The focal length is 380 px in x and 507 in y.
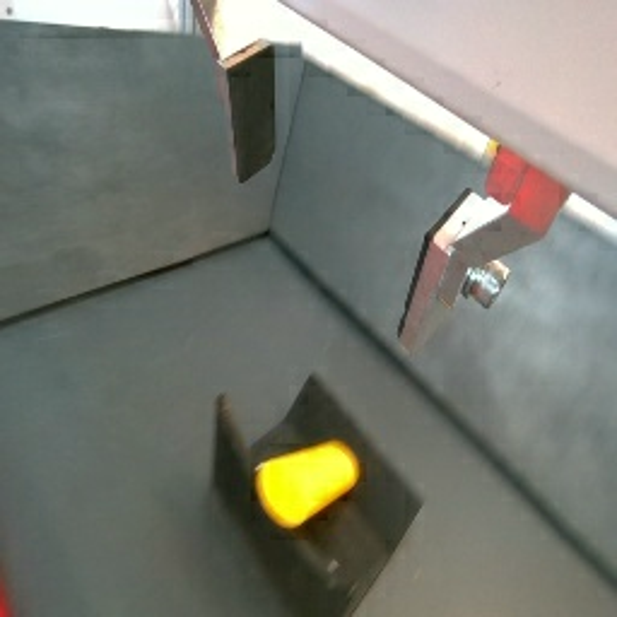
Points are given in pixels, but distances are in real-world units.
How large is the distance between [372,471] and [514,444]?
15.8 centimetres

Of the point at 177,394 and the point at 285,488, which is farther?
the point at 177,394

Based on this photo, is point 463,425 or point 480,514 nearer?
point 480,514

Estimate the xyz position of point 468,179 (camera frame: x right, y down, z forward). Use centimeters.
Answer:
(19.6, -11.6, 44.0)

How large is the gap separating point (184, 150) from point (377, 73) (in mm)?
324

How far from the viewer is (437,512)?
1.044 feet

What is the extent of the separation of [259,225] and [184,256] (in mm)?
114

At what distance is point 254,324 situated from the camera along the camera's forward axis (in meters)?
0.417

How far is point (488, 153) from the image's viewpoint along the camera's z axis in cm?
48.3

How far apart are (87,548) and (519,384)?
380 mm

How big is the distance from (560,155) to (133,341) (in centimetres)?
36.9

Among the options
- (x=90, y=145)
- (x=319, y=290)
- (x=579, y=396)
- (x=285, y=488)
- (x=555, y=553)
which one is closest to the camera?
(x=285, y=488)

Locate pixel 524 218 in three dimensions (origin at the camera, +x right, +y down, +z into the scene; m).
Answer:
(0.052, -0.016, 0.088)

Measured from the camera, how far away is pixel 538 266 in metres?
0.388

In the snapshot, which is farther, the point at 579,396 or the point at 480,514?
the point at 579,396

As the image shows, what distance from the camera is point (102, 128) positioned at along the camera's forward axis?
15.72 inches

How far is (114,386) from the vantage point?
0.328 metres

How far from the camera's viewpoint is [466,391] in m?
0.382

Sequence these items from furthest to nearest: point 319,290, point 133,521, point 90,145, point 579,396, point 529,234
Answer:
point 319,290, point 90,145, point 579,396, point 133,521, point 529,234

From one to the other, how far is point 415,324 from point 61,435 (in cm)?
28.9

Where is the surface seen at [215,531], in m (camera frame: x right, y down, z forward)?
(-0.062, 0.119, 0.271)

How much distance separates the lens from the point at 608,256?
368mm

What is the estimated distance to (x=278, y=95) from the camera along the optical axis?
549 millimetres
